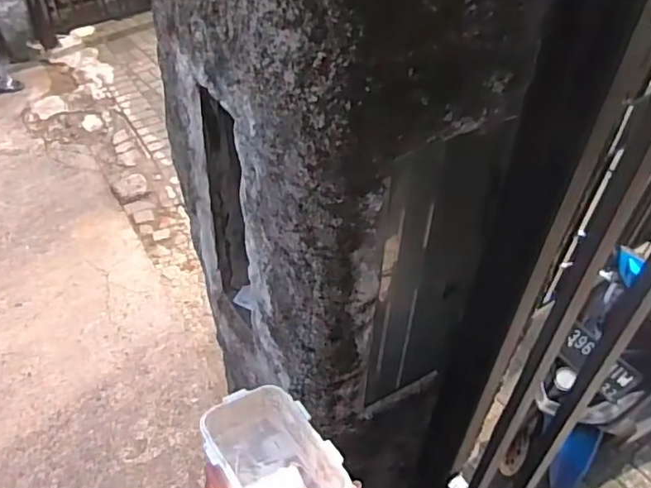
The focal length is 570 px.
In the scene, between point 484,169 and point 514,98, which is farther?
point 484,169

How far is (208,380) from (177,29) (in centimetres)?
194.6

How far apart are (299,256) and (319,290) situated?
4.4 cm

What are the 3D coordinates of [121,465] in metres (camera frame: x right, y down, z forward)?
(-0.788, 0.850, 2.118)

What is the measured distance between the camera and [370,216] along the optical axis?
560 mm

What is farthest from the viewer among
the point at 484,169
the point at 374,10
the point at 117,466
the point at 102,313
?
the point at 102,313

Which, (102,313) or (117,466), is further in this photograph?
(102,313)

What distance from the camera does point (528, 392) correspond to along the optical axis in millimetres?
736

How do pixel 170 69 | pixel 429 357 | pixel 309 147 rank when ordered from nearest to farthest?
pixel 309 147, pixel 170 69, pixel 429 357

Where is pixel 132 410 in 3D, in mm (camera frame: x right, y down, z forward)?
(-809, 696, 2317)

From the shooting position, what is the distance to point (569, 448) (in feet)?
5.273

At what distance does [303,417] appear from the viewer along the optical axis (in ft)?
1.805

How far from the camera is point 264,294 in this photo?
0.727 meters

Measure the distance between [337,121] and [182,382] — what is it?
213.8 cm

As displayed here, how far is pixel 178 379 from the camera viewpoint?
2.424m

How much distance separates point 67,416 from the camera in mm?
2268

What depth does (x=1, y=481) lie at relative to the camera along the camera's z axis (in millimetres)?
2054

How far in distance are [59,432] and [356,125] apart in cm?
221.8

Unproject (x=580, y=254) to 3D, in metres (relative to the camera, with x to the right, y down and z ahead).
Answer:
(0.262, 0.011, 0.611)

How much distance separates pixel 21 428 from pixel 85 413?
9.87 inches

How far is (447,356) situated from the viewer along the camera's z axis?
2.727ft

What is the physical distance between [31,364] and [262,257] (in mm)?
2214

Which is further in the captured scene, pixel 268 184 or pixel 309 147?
pixel 268 184
